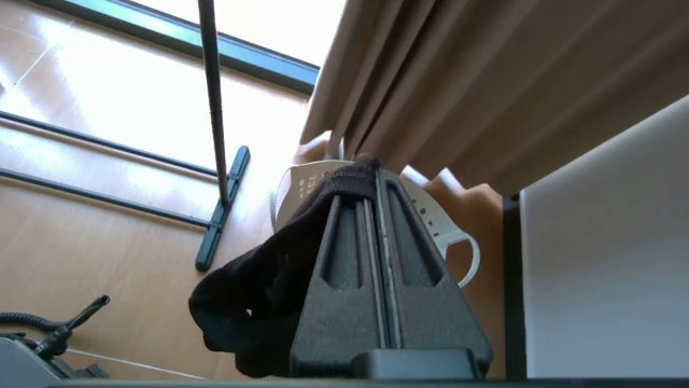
(1) how far away is the surface at [207, 265] from the surface at [67, 320]
Answer in cm.
Solution: 32.5
(2) What distance separates the surface at [67, 320] from the camera? Answer in cm.
Solution: 80.6
(3) What depth does the camera see the surface at [207, 265] at? Answer in cm.
Solution: 94.7
